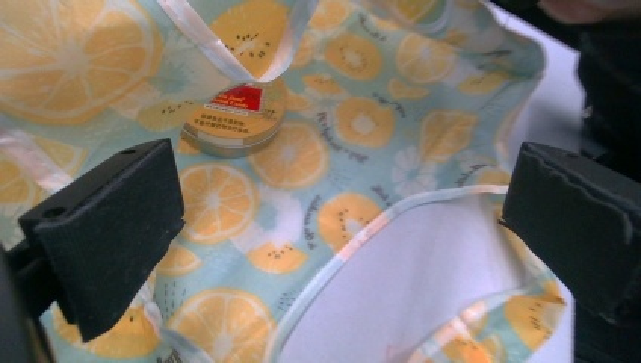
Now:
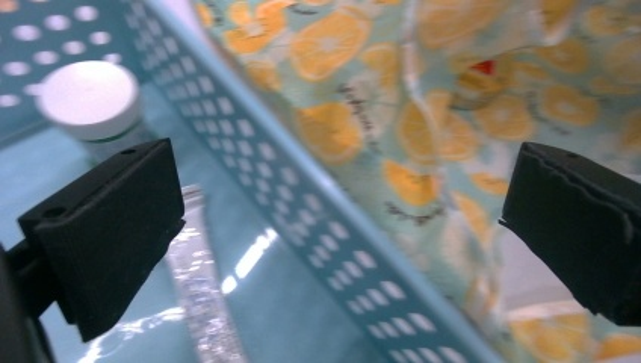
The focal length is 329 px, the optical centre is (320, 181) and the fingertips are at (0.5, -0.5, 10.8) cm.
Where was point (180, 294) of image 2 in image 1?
out of view
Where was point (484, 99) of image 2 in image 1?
[257, 141]
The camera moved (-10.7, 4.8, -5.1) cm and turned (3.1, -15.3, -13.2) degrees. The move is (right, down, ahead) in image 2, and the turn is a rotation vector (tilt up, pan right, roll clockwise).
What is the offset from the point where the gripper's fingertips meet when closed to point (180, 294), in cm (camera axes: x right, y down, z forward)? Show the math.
Same point in image 1: out of view, so can't triangulate
Estimated depth ≈ 15.5 cm
Right of the camera = (x - centre x) · depth / focal length = (180 - 320) · 15.5 / 329 = -6.6 cm
Down from the camera = (y - centre y) · depth / focal length = (294 - 181) · 15.5 / 329 = 5.3 cm
Offset = (right, down, depth) - fingertips = (-6.6, 5.3, 15.5) - (0.5, -0.5, 10.8) = (-7.1, 5.8, 4.7) cm
Between the fingers? no
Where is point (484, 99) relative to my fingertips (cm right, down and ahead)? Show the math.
Same point in image 1: (257, 141)
Lens distortion: small
With the camera's turn undone = (257, 141) rotated by (-3.1, 15.3, 13.2) degrees = (354, 156)
Parallax in x = 354 - 484 = -130 px
Pixels from centre = 354 - 320 = 34 px
Depth = (focal length · move right - pixels from centre · move ahead) / parallax = (329 · (-10.7) - 34 · (-5.1)) / (-130) = (-3520.3 - (-173.4)) / (-130) = -3346.9 / (-130) = 25.7 cm
Right of the camera = (x - centre x) · depth / focal length = (484 - 320) · 25.7 / 329 = 12.8 cm
Down from the camera = (y - centre y) · depth / focal length = (99 - 181) · 25.7 / 329 = -6.4 cm
Offset = (right, down, depth) - fingertips = (12.8, -6.4, 25.7) - (0.5, -0.5, 10.8) = (12.3, -5.9, 14.9) cm
Between the fingers? no
